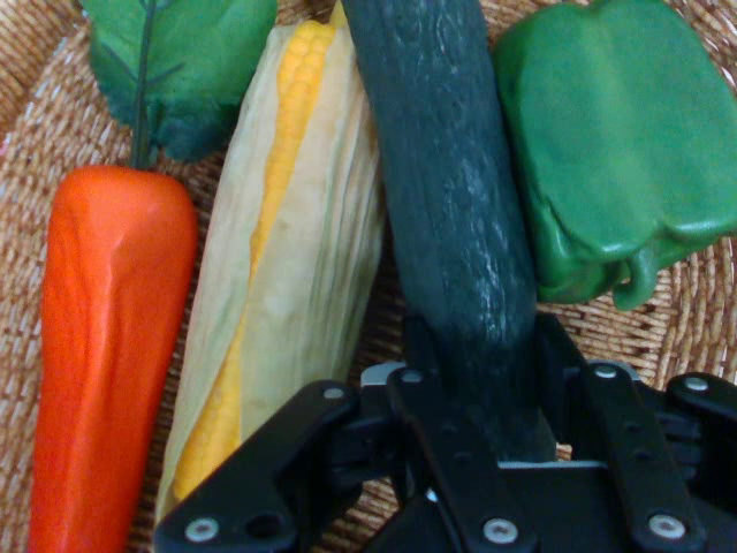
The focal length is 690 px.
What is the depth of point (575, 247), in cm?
18.2
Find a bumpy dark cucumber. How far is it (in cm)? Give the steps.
Location: (450, 184)
Edges: (394, 240), (521, 215)
Span in the image = sqrt((521 - 394)**2 + (240 - 215)**2) = 129 px
Real span ~ 3.5 cm
Distance = focal length * real span / span in the image = 690 * 3.5 / 129 = 18.7 cm
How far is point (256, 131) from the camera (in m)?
0.196
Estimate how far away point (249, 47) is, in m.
0.214
